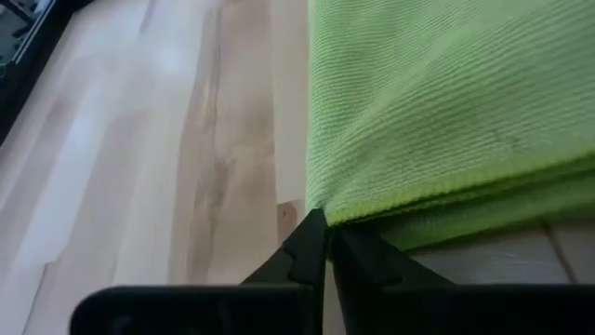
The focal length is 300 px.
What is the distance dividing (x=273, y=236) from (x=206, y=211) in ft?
0.120

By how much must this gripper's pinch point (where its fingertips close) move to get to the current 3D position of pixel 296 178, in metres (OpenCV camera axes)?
(-0.012, -0.016, 0.012)

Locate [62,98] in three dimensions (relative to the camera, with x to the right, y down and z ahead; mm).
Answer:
(-196, -60, 246)

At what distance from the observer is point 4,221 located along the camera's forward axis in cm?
19.6

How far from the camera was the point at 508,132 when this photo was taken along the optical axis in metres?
0.085

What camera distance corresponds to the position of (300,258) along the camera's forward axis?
0.225ft

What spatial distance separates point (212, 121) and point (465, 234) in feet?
0.413

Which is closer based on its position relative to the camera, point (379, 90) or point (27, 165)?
point (379, 90)

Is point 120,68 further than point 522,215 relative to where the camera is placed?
Yes

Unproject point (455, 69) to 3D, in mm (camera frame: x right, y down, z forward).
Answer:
(50, -33, 96)

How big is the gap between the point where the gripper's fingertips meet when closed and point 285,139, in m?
0.043

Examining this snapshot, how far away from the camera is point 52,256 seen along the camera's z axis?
0.527 feet

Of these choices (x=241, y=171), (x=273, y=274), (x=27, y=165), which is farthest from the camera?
(x=27, y=165)

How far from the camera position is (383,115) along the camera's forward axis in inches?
4.01

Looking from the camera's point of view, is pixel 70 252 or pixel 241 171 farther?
pixel 70 252

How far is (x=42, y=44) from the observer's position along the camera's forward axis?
31.0cm

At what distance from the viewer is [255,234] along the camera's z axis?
117 millimetres

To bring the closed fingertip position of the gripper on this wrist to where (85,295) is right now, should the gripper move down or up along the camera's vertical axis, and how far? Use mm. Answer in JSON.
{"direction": "down", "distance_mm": 39}

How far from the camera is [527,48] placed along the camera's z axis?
3.47 inches

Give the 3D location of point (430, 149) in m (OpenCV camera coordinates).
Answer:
(0.040, -0.006, 0.093)

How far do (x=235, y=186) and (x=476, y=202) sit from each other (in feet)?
0.300

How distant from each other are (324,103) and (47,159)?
0.695ft

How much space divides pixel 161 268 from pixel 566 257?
0.457ft

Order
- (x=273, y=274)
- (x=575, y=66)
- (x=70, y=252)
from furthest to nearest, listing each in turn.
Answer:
(x=70, y=252)
(x=575, y=66)
(x=273, y=274)

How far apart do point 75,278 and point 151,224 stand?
0.048 metres

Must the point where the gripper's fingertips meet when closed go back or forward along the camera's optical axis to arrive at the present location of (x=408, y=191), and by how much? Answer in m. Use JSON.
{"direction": "back", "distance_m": 0.021}

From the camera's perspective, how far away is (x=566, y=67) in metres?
0.084
